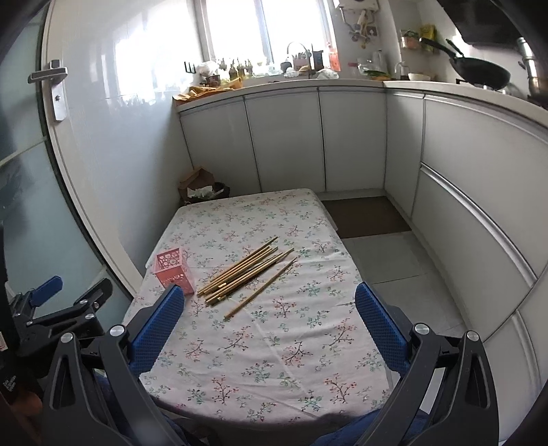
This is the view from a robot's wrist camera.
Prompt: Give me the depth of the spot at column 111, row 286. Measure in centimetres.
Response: 15.7 cm

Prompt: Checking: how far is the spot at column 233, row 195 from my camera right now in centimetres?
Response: 131.9 cm

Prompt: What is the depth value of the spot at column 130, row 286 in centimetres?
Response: 50.0 cm

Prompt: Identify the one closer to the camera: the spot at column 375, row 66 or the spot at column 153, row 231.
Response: the spot at column 153, row 231

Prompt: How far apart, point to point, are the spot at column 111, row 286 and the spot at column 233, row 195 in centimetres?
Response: 119.4 cm

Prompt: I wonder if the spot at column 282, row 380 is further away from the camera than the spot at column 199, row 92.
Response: no

